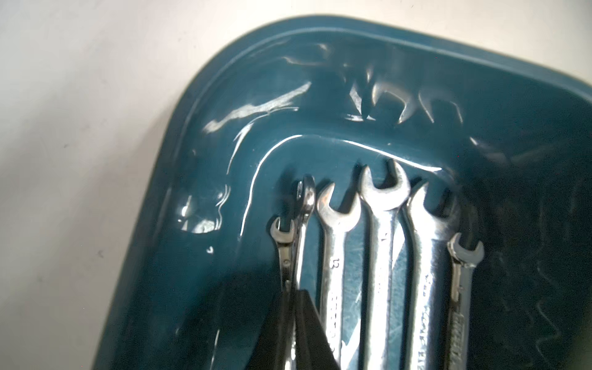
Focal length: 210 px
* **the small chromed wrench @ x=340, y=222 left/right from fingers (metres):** 0.025 to the right
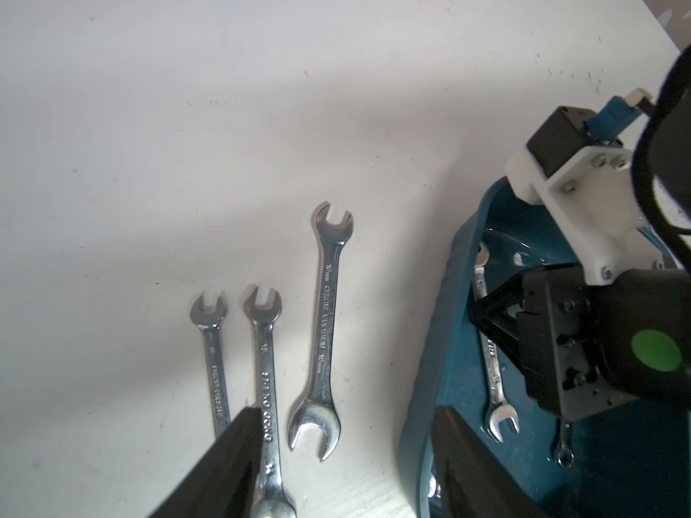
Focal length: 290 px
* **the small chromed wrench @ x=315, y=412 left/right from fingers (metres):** 0.024 to the left
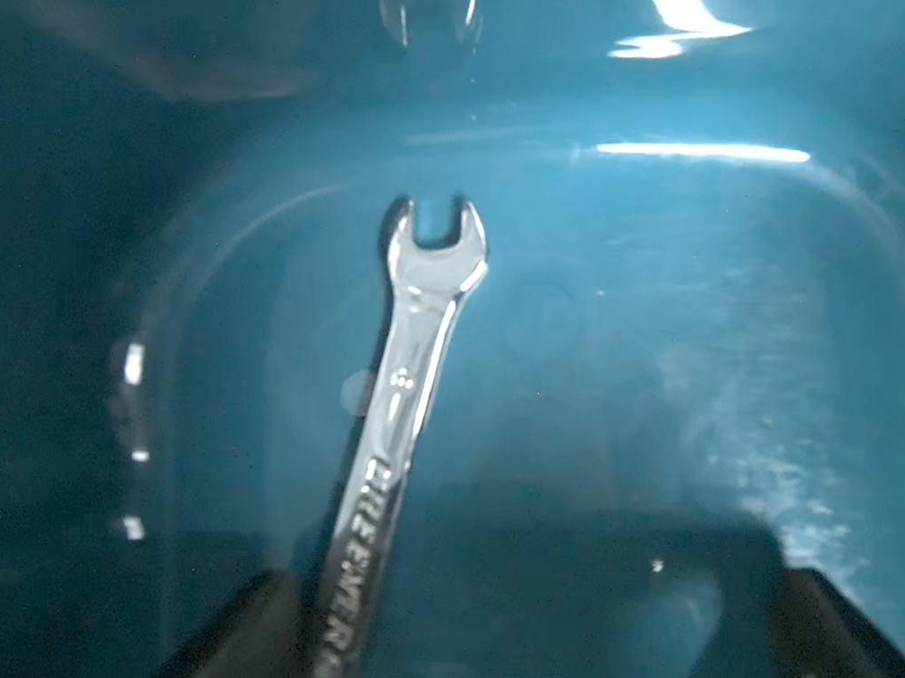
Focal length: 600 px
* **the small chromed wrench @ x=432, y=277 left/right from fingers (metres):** 0.018 to the left
